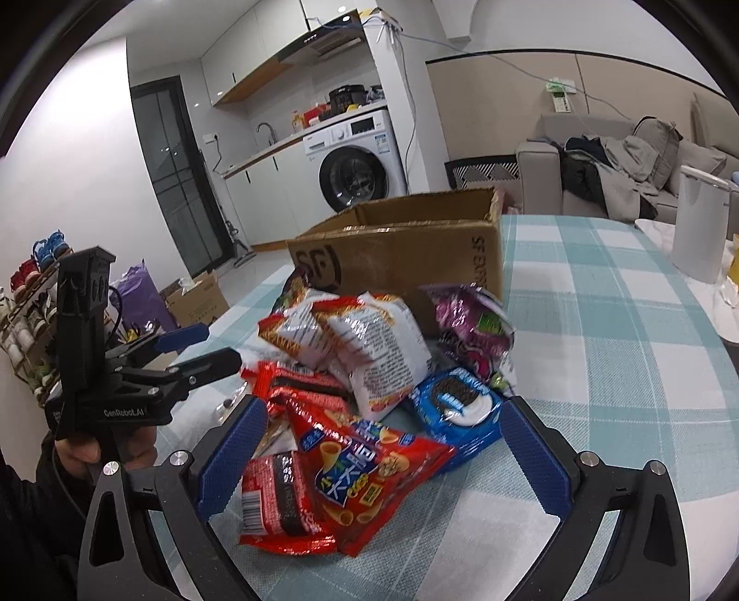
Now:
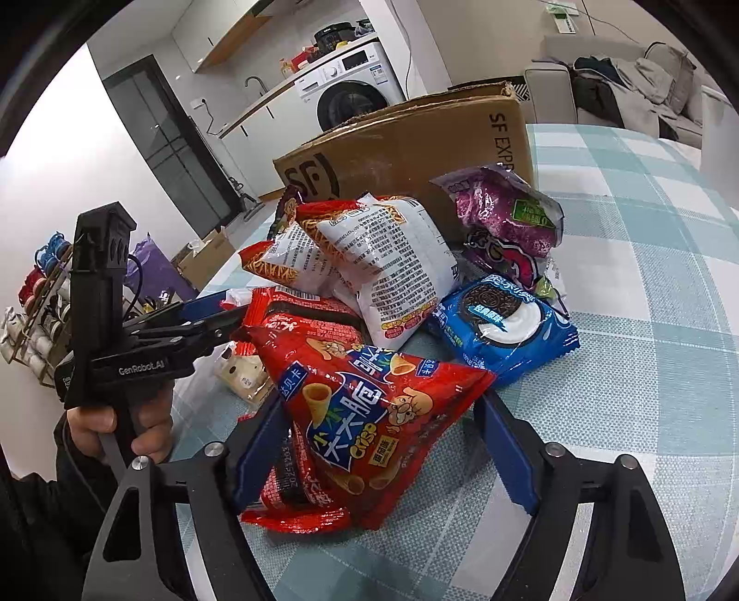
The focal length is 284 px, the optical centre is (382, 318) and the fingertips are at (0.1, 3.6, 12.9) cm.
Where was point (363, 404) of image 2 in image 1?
[362, 460]
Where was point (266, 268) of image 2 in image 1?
[278, 340]
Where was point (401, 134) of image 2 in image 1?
[399, 244]
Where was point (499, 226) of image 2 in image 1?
[466, 333]
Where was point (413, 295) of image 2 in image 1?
[396, 381]
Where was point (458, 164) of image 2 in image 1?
[441, 276]
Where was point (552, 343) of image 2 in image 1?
[499, 425]
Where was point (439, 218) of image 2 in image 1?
[421, 317]
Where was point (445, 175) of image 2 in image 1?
[430, 285]
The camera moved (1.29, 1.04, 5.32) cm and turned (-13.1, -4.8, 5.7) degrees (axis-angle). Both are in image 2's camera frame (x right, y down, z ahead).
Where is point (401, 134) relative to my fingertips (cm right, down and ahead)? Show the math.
Same point in image 1: (399, 244)
Lens distortion: too large to triangulate
Depth ~ 17.9 cm
Right of the camera ~ 1.4 cm
Down from the camera ~ -13.7 cm
From the fingertips = (right, down, depth) - fingertips = (1.4, -13.7, 17.9) - (0.1, 3.6, 12.9) = (1.3, -17.3, 5.0) cm
Is that point where the fingertips would close? no
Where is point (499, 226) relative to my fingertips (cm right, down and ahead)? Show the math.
Same point in image 1: (466, 333)
Lens distortion: too large to triangulate
Depth ~ 15.4 cm
Right of the camera ~ 7.1 cm
Down from the camera ~ -5.5 cm
From the fingertips = (right, down, depth) - fingertips = (7.1, -5.5, 15.4) - (0.1, 3.6, 12.9) = (7.0, -9.1, 2.5) cm
Is that point where the fingertips would close? no
